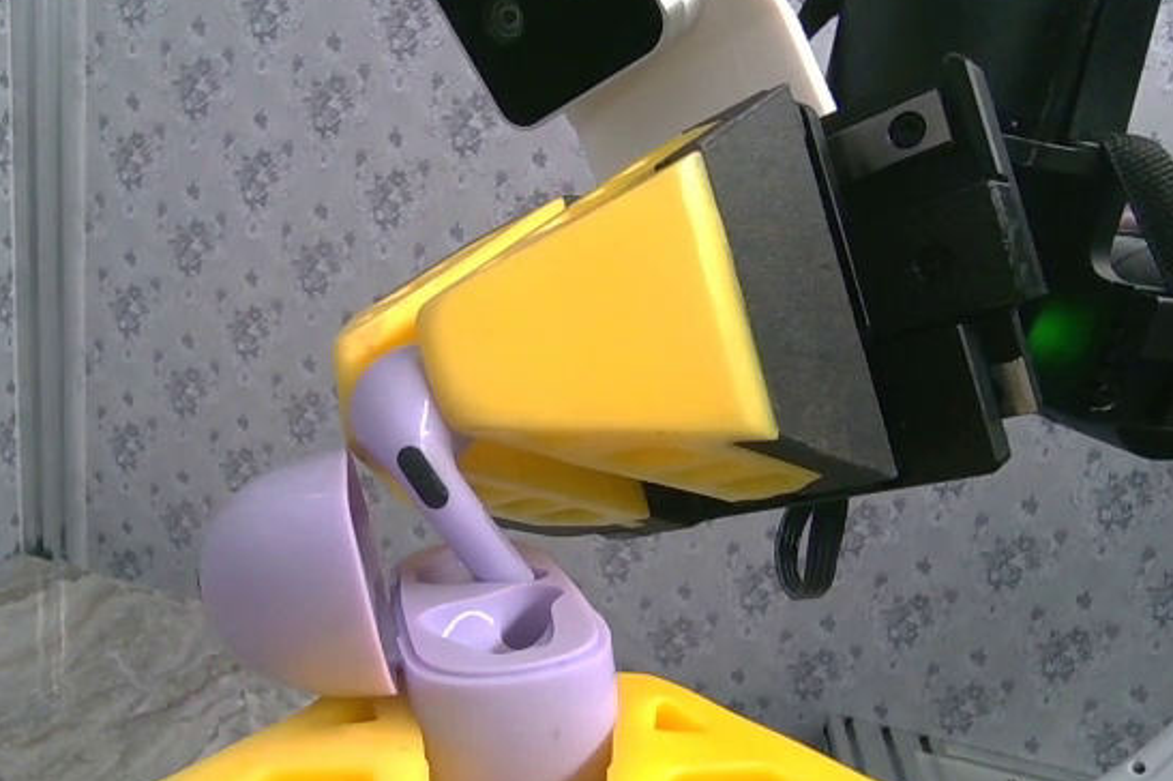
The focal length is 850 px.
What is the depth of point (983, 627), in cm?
65.1
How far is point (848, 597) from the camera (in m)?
0.669
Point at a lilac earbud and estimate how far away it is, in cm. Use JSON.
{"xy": [399, 434], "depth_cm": 9.6}
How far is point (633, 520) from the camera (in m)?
0.146
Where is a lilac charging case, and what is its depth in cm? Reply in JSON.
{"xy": [505, 670], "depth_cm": 7.6}
